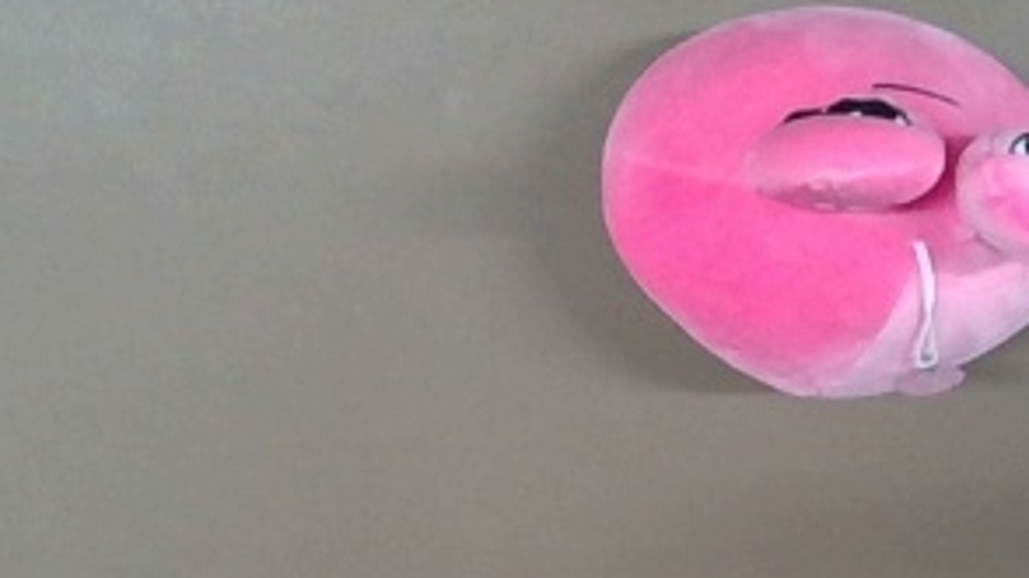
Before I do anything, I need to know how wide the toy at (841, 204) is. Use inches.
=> Roughly 6 in
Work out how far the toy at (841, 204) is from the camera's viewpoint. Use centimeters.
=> Roughly 45 cm
